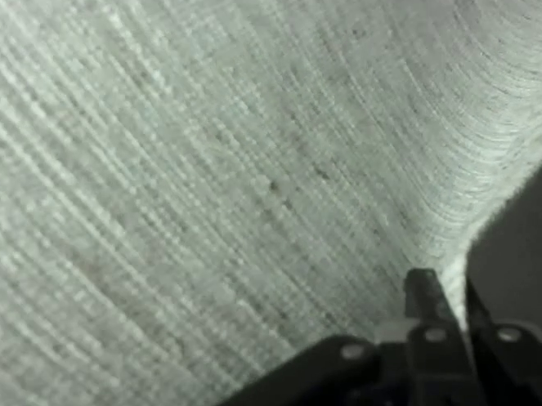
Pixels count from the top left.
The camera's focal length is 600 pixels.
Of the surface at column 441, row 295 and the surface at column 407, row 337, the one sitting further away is the surface at column 441, row 295.
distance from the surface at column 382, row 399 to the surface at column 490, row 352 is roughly 2.4 cm
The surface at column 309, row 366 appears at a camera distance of 11.4 cm.
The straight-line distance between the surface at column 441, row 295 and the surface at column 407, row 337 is 2.5 cm.
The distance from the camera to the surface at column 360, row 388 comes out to 11.4 cm.
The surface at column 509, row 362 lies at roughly 11.3 cm from the camera.
